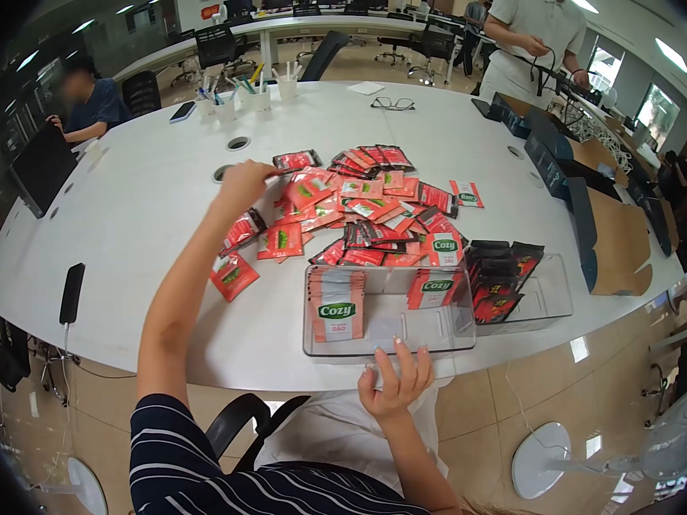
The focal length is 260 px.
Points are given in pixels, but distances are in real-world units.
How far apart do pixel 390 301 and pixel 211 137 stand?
2.103 ft

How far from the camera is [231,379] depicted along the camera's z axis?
31.2 cm

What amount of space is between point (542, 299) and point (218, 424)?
2.087 ft

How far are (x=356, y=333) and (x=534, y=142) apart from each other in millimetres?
775

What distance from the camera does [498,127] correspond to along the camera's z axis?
0.704 meters

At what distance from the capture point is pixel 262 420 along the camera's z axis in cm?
52.1

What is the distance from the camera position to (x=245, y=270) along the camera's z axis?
0.392m

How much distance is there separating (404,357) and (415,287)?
0.104 m

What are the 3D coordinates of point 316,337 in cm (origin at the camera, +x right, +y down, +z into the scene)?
(-3.5, 10.4, 33.3)

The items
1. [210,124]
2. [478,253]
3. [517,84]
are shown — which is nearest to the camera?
[478,253]

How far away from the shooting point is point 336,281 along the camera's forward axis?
0.311m

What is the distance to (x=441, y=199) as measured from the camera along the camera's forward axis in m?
0.482

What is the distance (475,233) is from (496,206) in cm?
11.3

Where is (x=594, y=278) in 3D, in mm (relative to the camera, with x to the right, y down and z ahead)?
(524, 46, 362)

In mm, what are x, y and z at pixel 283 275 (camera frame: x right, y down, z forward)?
(-91, 27, 392)

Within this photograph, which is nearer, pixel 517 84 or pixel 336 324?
pixel 336 324

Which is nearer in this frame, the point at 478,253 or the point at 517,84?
the point at 478,253

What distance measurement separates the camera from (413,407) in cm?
44.5

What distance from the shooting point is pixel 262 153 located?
0.558 meters

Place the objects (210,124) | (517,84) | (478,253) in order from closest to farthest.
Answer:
(478,253)
(210,124)
(517,84)

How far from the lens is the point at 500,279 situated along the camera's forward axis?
0.304 m

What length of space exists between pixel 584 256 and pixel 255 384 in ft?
2.259
